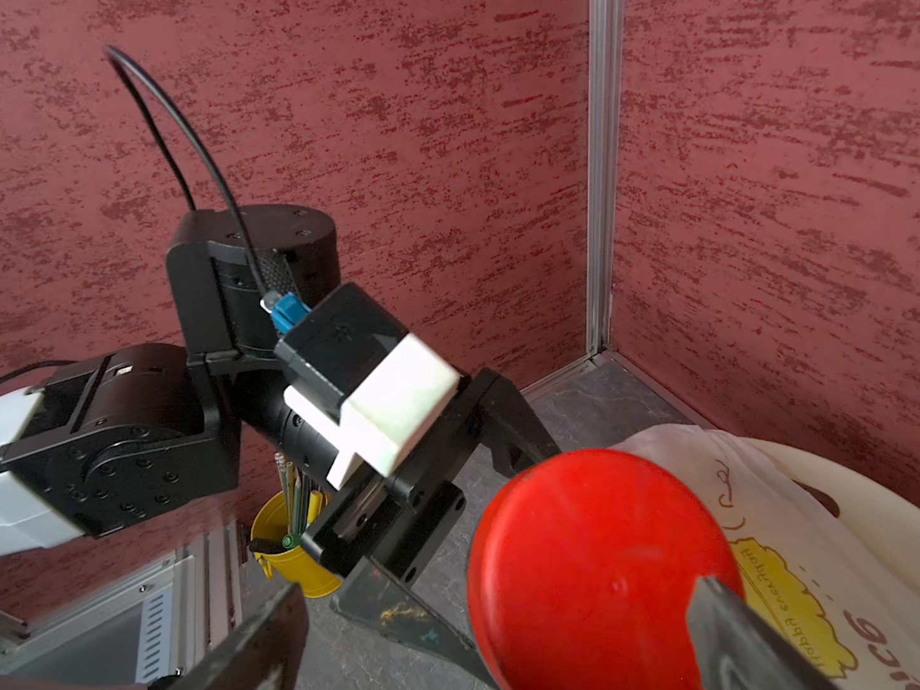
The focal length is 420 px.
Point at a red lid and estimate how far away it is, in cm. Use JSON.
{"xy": [596, 545], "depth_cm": 10.2}
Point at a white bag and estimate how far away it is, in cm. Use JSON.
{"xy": [856, 621], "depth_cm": 27.3}
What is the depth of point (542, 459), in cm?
19.1
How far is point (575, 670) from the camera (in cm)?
9.3
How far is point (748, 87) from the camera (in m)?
0.454
